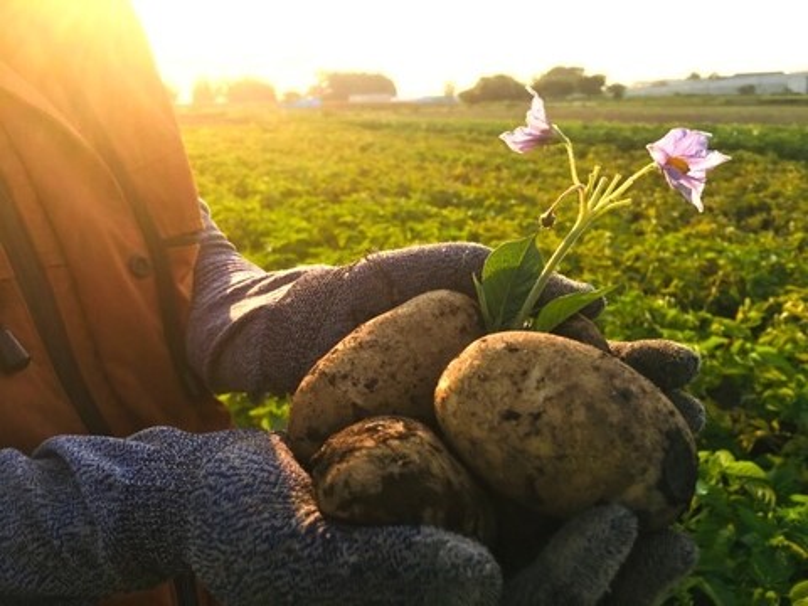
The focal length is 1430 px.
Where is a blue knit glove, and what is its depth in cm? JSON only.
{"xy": [308, 305], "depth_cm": 66.8}
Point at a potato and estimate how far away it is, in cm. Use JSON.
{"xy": [566, 426], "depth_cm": 56.9}
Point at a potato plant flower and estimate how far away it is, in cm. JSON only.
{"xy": [595, 199], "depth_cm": 64.4}
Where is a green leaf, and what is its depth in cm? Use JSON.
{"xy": [509, 281], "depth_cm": 63.5}
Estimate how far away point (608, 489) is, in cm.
56.3
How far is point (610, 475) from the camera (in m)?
0.564
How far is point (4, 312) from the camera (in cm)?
61.4
